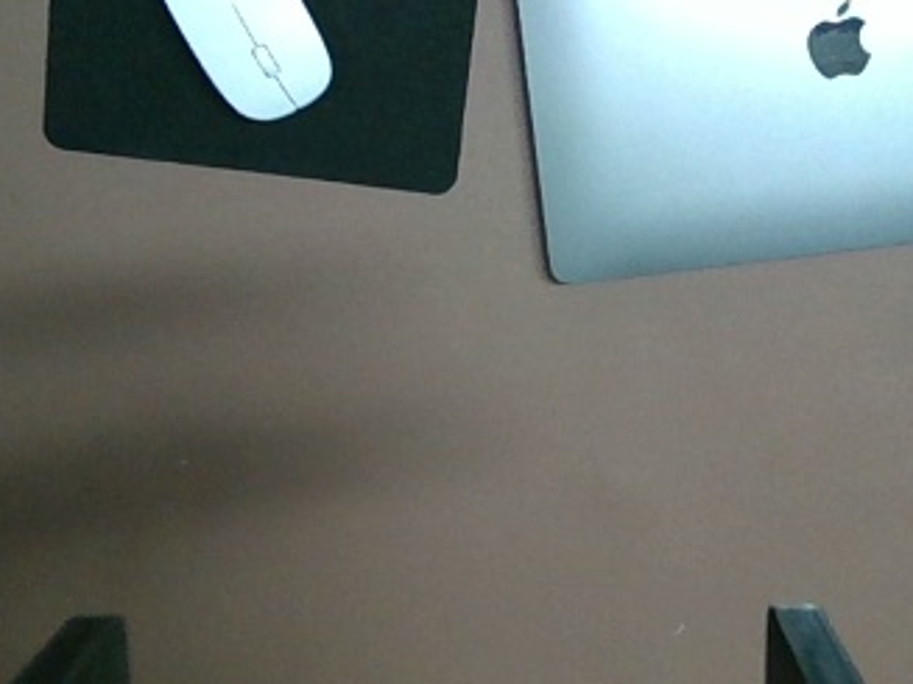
The TCP reaches the laptop after a tool-frame translation of 16.5 cm to the right, 12.5 cm up and 37.8 cm forward.
